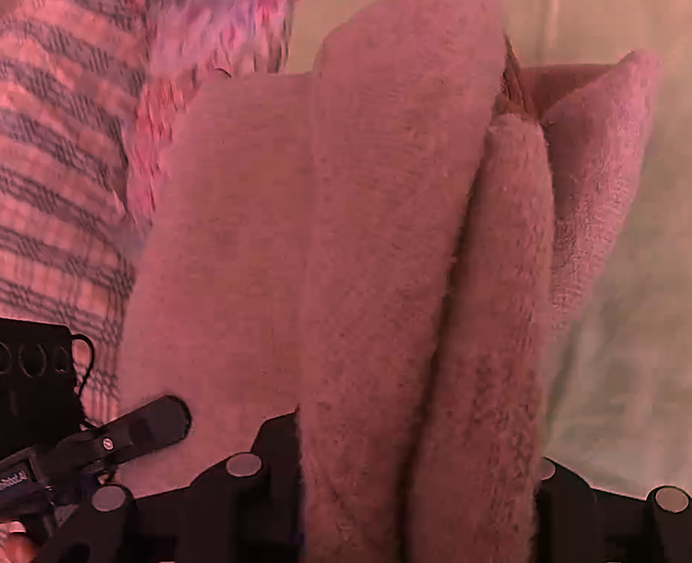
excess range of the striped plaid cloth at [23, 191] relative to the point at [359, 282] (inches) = 18
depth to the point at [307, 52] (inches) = 17
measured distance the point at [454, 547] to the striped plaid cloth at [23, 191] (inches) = 27
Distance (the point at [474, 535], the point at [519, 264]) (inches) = 2
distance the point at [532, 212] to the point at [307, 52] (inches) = 17
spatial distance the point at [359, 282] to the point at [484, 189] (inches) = 1
